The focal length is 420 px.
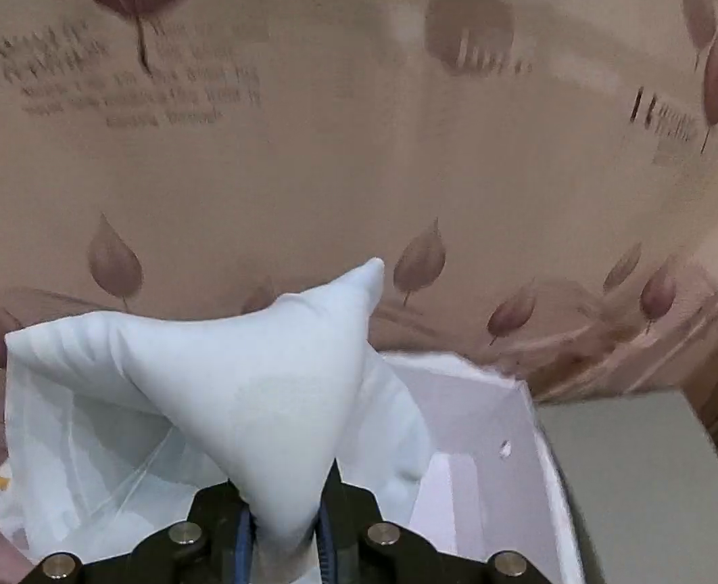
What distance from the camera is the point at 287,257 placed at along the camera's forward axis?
377mm

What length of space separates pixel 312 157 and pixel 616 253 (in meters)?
0.400

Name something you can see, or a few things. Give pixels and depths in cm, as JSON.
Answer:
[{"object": "leaf-patterned bedsheet", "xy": [289, 143], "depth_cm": 30.2}]

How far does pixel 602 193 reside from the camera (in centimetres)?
39.5

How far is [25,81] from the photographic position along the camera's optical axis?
0.200 m

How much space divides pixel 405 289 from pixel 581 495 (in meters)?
0.351

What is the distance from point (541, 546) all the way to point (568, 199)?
0.327 m

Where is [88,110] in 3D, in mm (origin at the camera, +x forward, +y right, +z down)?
(235, -187, -140)

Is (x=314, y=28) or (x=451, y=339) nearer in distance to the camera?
(x=314, y=28)

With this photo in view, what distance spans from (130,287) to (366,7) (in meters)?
0.319

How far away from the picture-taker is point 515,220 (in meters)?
0.403

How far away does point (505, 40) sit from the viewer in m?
0.274

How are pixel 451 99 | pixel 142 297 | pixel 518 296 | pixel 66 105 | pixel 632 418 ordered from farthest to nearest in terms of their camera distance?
pixel 632 418 > pixel 518 296 > pixel 142 297 > pixel 451 99 > pixel 66 105

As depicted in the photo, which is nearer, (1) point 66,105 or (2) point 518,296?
(1) point 66,105

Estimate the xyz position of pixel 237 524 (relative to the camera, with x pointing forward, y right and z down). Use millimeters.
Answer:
(76, -24, 49)

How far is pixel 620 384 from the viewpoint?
0.614 m

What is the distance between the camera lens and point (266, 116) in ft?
0.927

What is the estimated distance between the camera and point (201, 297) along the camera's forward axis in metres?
0.382
